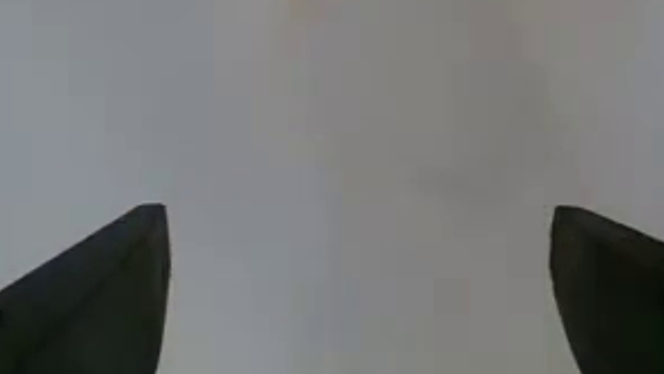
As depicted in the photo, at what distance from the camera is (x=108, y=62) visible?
0.194m

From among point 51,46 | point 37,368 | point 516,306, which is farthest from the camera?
point 516,306

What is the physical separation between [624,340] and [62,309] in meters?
0.063

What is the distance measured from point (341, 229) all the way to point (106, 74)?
0.079m

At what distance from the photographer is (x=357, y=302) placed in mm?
224

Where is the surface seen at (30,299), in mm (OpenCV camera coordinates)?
(-31, 11, 75)

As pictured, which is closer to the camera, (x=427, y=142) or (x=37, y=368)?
(x=37, y=368)

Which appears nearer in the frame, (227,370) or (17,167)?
(17,167)

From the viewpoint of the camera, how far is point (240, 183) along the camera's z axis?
20.9 cm

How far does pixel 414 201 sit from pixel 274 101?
49 mm

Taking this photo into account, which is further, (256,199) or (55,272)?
(256,199)

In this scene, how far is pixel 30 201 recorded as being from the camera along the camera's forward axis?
0.678ft

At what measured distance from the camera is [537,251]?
0.222 meters

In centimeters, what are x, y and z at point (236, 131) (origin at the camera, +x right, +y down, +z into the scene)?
(-2.7, -1.6, 20.3)

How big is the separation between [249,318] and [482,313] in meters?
0.069

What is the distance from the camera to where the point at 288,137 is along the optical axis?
0.205 m

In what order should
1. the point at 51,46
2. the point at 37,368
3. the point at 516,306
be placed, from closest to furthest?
the point at 37,368 → the point at 51,46 → the point at 516,306

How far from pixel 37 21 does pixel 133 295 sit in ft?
0.416

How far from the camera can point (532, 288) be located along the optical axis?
22.6cm

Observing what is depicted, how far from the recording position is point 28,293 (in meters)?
0.077

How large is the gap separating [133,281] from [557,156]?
0.499 ft

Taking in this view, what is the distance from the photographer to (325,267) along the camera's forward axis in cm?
22.0

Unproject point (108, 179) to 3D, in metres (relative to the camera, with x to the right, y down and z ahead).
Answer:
(-0.063, -0.002, 0.206)
